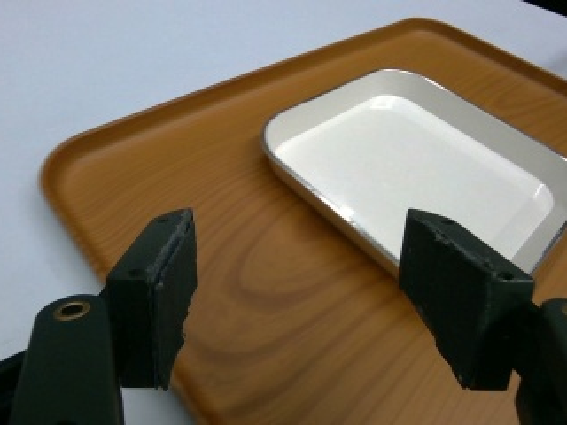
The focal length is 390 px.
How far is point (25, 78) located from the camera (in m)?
0.264

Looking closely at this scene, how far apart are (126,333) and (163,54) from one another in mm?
291

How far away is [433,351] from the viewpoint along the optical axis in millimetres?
172

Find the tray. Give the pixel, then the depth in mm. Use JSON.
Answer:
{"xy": [183, 167], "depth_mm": 223}

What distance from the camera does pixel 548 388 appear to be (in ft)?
0.211

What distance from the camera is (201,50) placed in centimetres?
31.8

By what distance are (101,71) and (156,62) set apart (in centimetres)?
4.2

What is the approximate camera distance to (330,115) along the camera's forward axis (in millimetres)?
271

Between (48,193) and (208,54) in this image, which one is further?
(208,54)

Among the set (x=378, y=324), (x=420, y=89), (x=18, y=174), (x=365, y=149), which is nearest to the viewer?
(x=378, y=324)

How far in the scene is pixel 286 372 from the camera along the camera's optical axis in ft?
0.516

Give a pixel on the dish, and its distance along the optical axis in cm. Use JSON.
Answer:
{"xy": [422, 163], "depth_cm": 25.4}

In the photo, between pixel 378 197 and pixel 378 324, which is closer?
pixel 378 324

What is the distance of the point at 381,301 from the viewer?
18.5cm

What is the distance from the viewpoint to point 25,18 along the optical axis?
12.31 inches

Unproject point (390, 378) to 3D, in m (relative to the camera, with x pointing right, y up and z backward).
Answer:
(0.045, -0.069, -0.162)

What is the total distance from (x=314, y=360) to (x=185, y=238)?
0.100 m

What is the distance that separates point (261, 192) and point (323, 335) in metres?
0.088

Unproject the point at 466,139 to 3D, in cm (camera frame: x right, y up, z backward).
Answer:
(13.0, 5.2, -27.7)
